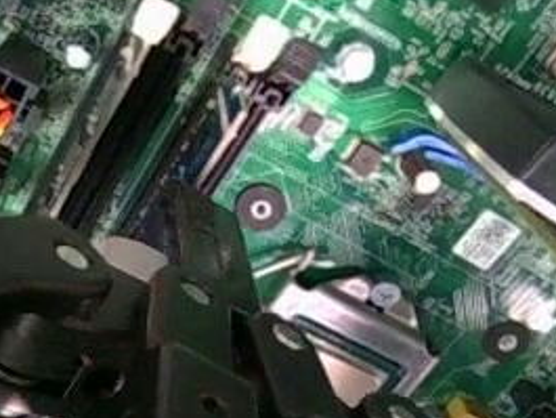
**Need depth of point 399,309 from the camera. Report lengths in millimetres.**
212 mm

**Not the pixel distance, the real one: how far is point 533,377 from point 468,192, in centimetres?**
6 cm

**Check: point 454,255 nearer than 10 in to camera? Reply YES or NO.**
YES

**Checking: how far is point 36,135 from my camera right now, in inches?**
7 in

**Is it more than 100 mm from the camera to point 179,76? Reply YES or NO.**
YES

